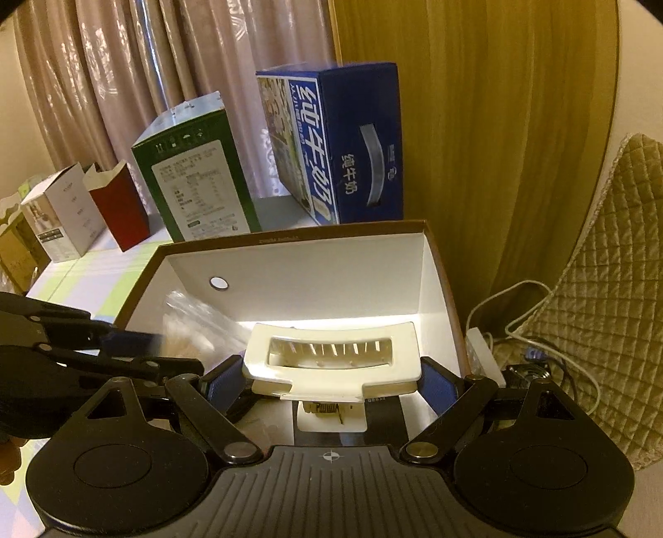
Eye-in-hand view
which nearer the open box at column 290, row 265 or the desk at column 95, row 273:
The open box
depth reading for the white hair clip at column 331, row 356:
135 millimeters
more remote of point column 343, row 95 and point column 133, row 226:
Point column 133, row 226
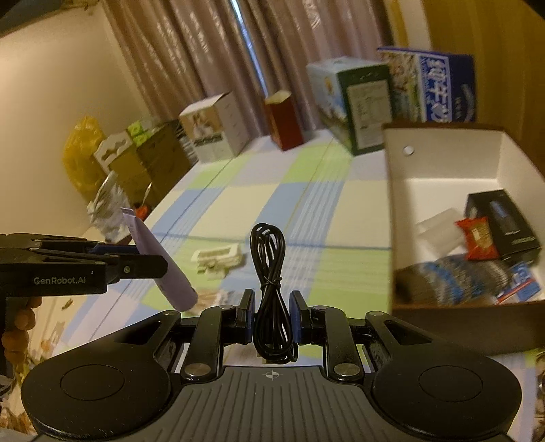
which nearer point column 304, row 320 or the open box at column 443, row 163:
Point column 304, row 320
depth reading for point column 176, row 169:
1428 millimeters
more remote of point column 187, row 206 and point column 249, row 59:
Point column 249, row 59
